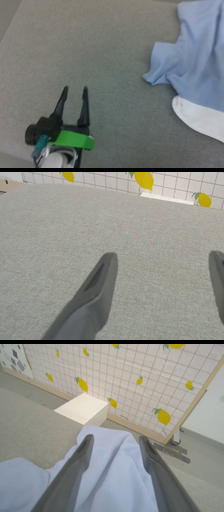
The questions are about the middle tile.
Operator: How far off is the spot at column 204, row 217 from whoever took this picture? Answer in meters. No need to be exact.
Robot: Its depth is about 0.37 m.
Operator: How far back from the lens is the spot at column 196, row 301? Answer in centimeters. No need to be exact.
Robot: It's about 22 cm away.
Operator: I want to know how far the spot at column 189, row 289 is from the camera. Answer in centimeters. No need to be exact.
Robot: It's 24 cm away.
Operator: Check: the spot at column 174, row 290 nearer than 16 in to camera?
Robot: yes
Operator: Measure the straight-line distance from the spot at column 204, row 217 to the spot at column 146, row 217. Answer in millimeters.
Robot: The distance is about 102 mm.
